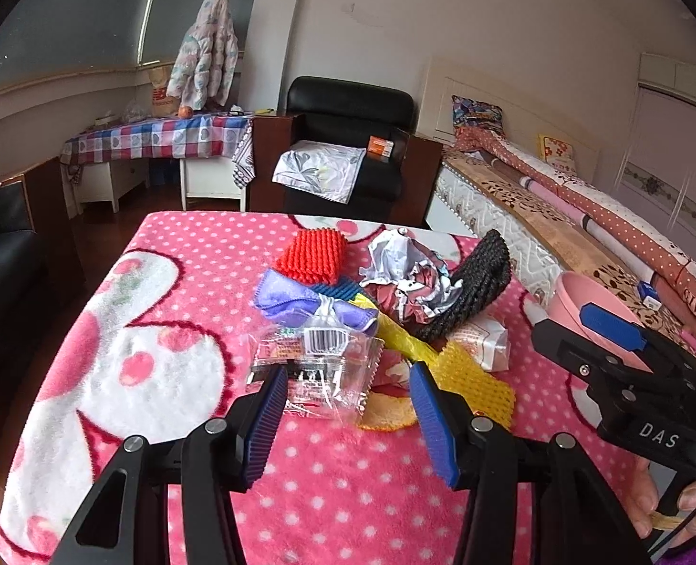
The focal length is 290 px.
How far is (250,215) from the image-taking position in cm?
36.3

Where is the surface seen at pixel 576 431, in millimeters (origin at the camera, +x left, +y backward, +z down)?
(-203, -175, 129)

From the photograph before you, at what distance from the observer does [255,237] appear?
0.336m

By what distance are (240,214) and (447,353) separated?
0.301m

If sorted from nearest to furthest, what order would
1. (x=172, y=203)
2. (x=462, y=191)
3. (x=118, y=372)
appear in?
(x=118, y=372) → (x=462, y=191) → (x=172, y=203)

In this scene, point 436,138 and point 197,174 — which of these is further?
point 436,138

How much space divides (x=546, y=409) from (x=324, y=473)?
19.7 centimetres

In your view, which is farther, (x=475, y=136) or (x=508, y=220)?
(x=475, y=136)

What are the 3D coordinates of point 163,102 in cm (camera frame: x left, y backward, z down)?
(108.0, -123.7, -107.4)

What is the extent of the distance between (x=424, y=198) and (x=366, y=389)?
4.643 ft

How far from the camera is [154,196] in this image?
1.571 meters

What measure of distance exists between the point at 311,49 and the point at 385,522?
2198 mm

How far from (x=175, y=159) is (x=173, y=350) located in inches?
79.26

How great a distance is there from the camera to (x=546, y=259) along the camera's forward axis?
654mm

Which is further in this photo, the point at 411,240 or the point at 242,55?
the point at 242,55

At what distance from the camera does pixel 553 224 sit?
698 mm

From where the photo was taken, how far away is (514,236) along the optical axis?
2.621ft

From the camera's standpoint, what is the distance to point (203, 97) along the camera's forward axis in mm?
1262

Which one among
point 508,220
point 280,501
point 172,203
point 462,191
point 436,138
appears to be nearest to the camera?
point 280,501

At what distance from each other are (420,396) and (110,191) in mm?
1969

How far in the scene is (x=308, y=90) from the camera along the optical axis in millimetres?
1538

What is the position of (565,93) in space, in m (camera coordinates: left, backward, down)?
(-1.738, -1.503, -1.558)

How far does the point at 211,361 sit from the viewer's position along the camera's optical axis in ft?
0.631
